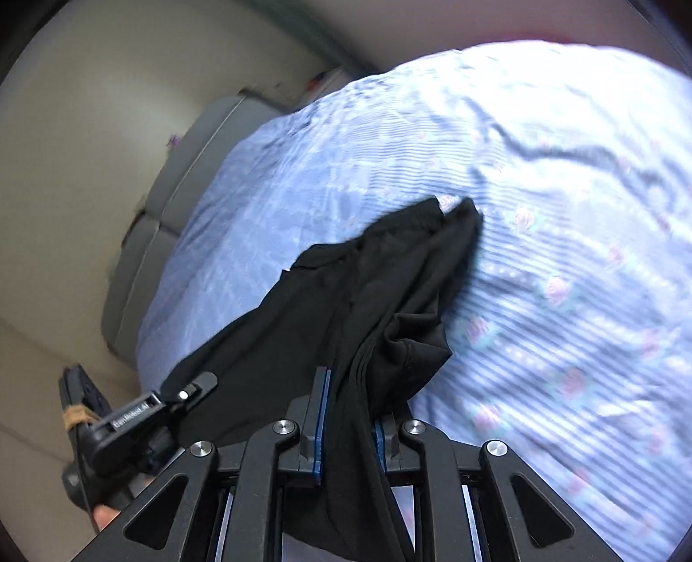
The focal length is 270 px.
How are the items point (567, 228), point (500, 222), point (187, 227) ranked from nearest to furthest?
1. point (567, 228)
2. point (500, 222)
3. point (187, 227)

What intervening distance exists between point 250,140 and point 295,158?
64.2 centimetres

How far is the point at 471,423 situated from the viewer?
15.4 cm

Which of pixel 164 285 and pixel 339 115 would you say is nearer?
pixel 339 115

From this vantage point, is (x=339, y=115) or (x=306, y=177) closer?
(x=306, y=177)

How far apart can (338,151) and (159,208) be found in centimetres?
128.5

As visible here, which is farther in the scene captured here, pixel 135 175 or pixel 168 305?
pixel 135 175

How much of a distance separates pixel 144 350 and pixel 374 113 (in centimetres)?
135.6

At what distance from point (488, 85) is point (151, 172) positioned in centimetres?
180.0

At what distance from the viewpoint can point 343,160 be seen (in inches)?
17.30

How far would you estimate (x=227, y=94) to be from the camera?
137.0cm

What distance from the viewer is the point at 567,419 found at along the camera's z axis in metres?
0.11

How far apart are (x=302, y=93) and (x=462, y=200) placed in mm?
1925

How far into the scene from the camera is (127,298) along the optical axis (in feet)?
4.00

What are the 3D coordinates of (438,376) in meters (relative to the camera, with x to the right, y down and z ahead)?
(0.069, 0.070, 0.187)

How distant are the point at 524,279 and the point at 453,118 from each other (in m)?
0.24

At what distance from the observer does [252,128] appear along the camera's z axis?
1.23 m

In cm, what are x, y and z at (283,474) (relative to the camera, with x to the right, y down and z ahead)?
(-1.7, 5.2, 6.0)

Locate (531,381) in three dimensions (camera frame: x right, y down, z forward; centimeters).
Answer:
(12.0, 6.3, 13.9)

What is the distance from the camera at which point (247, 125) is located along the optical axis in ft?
4.03

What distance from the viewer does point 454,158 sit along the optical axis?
26.3 cm

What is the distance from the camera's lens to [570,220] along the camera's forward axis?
15.6cm

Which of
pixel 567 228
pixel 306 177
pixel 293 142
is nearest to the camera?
pixel 567 228
